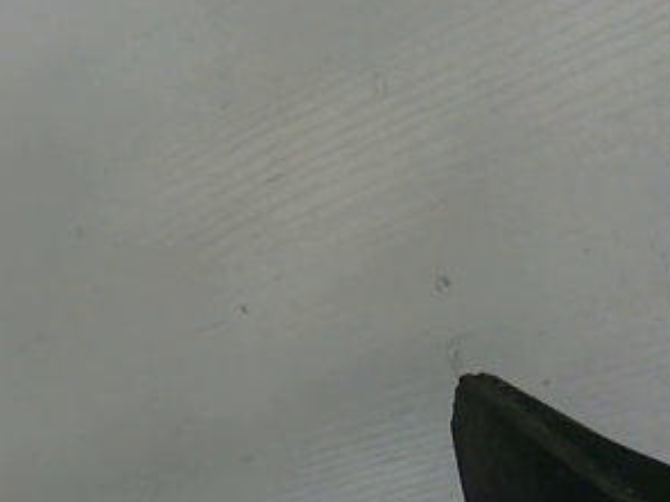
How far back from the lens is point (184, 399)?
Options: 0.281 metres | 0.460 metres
0.281 metres

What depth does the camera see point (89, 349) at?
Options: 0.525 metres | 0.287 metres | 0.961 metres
0.287 metres

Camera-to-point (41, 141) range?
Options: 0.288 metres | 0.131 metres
0.288 metres

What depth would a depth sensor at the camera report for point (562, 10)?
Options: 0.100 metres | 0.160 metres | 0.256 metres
0.256 metres

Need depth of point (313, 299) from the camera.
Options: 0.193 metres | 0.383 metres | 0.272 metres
0.272 metres

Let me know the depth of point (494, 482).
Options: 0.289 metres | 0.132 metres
0.132 metres

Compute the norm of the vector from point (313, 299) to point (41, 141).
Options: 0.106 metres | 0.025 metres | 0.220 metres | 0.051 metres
0.106 metres

